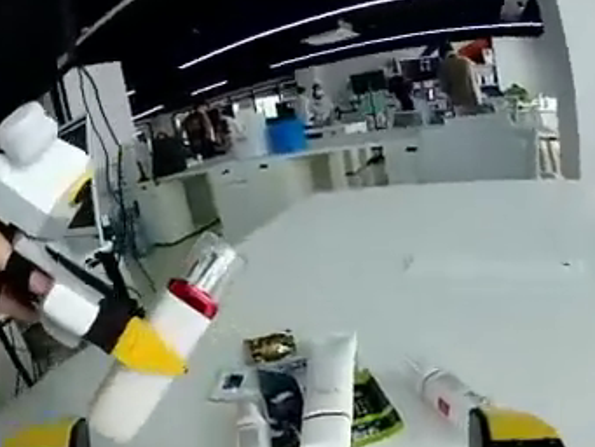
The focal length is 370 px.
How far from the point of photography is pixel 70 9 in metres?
0.380

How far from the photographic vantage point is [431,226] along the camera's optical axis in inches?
28.99

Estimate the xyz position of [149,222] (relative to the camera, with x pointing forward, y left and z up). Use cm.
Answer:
(375.5, 159.9, 2.8)

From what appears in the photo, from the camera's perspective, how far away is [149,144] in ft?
11.883

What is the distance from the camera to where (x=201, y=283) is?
234mm

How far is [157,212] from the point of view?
11.930 ft

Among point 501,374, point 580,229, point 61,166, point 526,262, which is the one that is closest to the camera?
point 61,166

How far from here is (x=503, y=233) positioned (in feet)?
2.045

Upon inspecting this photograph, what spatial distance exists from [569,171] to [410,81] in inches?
114.95

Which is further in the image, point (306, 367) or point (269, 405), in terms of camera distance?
point (306, 367)

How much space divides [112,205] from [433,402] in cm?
437.5

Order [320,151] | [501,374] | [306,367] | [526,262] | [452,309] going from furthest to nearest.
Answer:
[320,151] → [526,262] → [452,309] → [306,367] → [501,374]

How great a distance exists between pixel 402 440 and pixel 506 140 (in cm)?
107.9

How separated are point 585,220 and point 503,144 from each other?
535 mm

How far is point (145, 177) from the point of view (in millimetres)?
3652

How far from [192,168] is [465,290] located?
345.1 cm

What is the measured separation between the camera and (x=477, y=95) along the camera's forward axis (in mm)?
3503

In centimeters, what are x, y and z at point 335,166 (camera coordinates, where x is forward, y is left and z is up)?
(341.7, -36.1, 53.5)

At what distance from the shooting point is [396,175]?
236.2cm

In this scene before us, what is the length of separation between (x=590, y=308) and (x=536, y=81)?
575.6 cm

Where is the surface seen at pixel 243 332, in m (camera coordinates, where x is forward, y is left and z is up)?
(0.492, 0.075, -0.151)

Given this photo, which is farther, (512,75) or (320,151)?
(512,75)

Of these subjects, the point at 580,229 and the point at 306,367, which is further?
the point at 580,229
